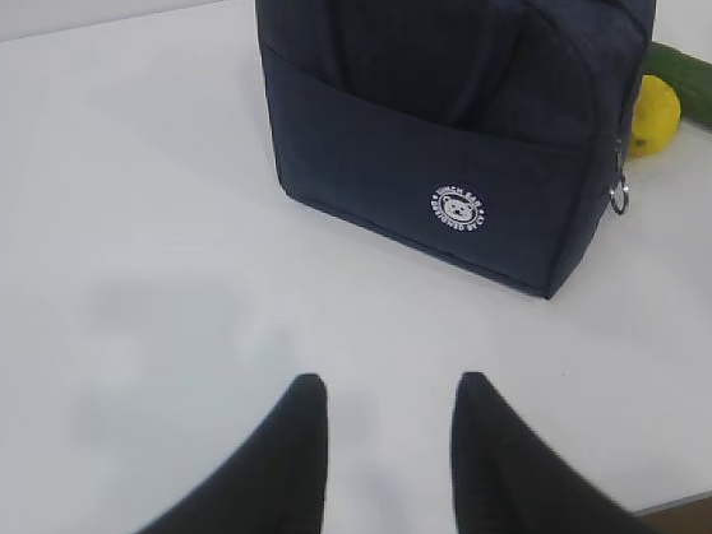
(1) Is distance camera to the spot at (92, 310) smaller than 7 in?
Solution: no
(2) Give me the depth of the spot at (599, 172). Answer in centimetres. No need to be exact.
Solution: About 32 cm from the camera.
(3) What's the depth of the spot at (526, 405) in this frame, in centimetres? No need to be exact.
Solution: Approximately 37 cm.
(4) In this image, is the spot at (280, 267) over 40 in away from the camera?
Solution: no
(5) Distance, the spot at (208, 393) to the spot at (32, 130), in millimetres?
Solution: roughly 317 mm
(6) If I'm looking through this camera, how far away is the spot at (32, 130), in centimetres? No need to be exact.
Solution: Roughly 56 cm.
